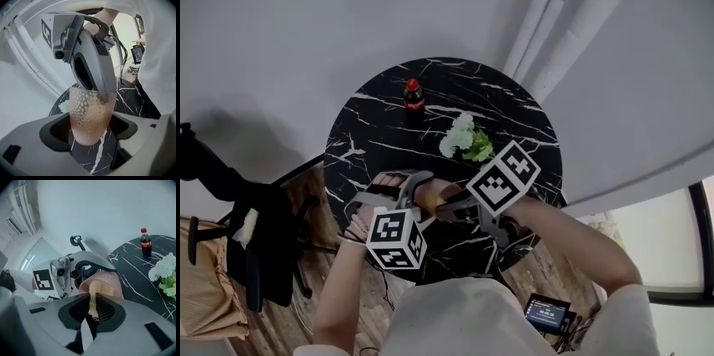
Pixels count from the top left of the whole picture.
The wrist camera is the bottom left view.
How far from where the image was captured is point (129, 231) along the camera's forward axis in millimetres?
429

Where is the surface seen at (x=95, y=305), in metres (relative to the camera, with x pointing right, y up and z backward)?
(0.014, -0.080, -0.095)

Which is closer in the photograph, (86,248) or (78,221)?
(78,221)

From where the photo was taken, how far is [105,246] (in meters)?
0.89

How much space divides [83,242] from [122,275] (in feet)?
3.60

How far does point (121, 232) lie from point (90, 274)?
743mm

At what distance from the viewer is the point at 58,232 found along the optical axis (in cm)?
114.9

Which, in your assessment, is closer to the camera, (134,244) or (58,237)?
(134,244)

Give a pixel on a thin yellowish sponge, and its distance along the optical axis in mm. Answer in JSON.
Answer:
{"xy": [93, 301], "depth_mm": 96}

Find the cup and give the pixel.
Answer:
(103, 282)

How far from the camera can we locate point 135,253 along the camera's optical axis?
270 mm

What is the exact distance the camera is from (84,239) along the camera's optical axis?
1.01 metres

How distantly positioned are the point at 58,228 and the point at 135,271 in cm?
167.4

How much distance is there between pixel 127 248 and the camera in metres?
0.35

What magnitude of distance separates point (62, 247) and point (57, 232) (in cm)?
62.6

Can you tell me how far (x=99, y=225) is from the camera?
61.6 cm

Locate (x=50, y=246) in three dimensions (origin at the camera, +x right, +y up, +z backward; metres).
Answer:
(-1.727, 0.955, -1.998)

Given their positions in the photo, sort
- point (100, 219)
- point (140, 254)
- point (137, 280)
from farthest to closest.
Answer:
point (100, 219)
point (140, 254)
point (137, 280)

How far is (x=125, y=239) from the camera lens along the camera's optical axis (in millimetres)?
555
